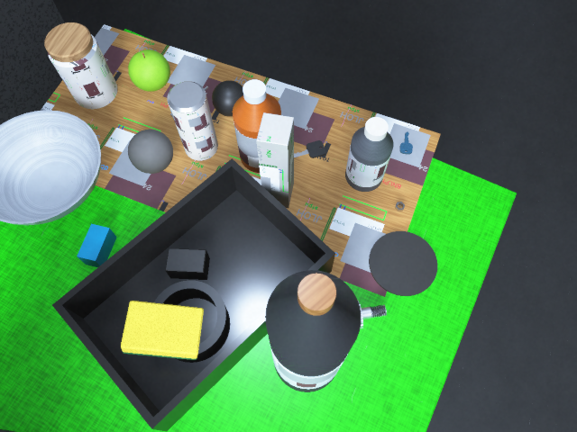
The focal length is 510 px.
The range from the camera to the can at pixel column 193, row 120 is 707 millimetres.
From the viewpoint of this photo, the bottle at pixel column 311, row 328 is 423 millimetres away.
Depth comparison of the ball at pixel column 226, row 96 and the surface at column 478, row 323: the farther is the surface at column 478, row 323.
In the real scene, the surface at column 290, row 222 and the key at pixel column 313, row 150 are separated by 171 millimetres, point to point.
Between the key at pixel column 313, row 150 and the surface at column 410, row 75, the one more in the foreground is the key at pixel column 313, row 150.
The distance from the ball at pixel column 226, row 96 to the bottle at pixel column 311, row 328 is 479 millimetres.
